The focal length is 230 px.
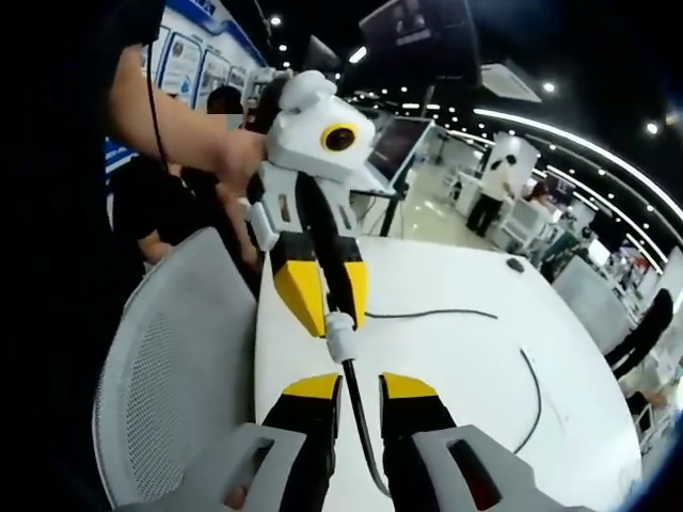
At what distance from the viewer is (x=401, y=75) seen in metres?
3.456

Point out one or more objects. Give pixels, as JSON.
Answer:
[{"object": "cable gland", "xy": [339, 341]}]

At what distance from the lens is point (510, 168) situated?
2516 millimetres

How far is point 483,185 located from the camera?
2.953m

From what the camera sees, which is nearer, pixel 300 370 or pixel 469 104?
pixel 300 370

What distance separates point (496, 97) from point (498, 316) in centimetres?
488.5

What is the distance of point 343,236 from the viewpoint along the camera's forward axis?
16.2 centimetres

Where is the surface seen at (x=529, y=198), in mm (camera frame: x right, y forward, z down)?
(2392, 2236, -886)

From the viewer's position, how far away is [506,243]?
8.959 feet

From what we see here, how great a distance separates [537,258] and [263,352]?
3.239 meters

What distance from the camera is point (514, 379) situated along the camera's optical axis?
1.115ft

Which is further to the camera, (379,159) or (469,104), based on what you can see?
(469,104)

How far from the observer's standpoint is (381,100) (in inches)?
170.69

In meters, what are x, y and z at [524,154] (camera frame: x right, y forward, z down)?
(4.210, 3.788, -2.700)

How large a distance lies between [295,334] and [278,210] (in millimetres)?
259

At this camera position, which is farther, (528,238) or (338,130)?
(528,238)

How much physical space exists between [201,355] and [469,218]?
12.723ft

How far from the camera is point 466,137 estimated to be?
181.40 inches
